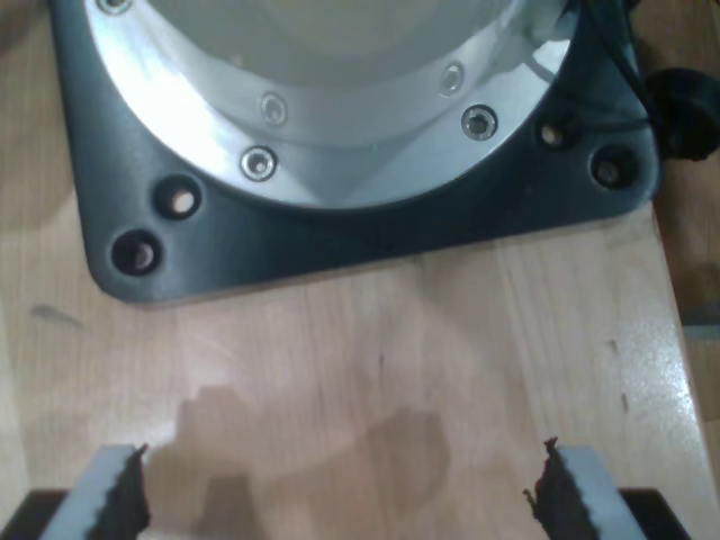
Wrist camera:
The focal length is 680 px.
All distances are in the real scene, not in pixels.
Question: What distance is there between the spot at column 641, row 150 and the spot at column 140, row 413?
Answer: Somewhere around 14.5 cm.

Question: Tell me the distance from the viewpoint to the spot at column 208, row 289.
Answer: It's 17.2 cm away.

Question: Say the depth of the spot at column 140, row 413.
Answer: It's about 17.4 cm away.

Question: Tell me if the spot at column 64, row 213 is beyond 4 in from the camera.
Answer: yes

